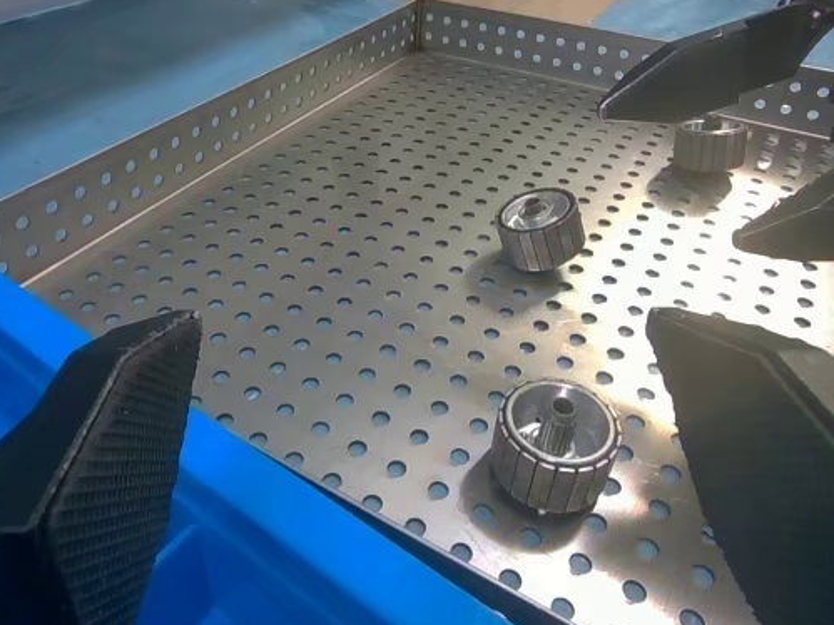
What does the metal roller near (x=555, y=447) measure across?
3.4 cm wide.
